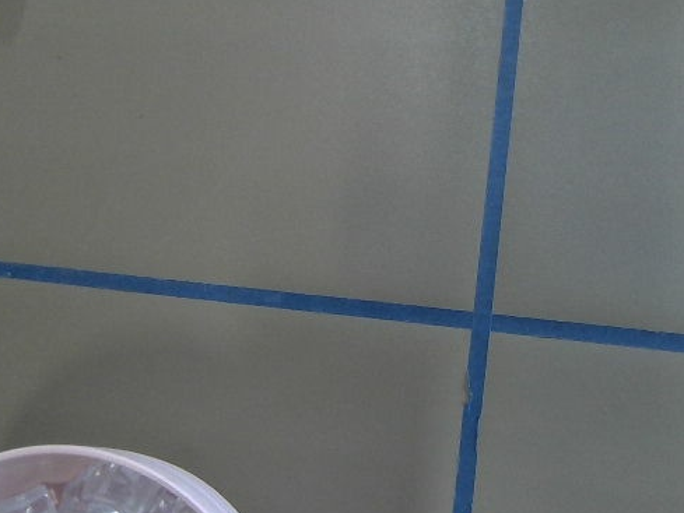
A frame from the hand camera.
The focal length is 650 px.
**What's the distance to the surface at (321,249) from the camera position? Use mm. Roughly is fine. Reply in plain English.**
Roughly 379 millimeters.

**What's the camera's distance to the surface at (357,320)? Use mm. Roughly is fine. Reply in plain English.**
370 millimeters.

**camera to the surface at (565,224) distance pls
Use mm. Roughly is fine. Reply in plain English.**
The camera is 355 millimeters from the surface at (565,224).

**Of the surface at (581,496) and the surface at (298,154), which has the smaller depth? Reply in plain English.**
That's the surface at (581,496).

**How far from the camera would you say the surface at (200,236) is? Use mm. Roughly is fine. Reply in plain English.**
Roughly 394 millimeters.

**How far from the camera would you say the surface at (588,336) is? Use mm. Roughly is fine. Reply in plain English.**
Looks like 346 millimeters.

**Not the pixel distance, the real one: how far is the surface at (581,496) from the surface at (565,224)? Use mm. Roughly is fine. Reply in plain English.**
It comes to 148 millimeters.

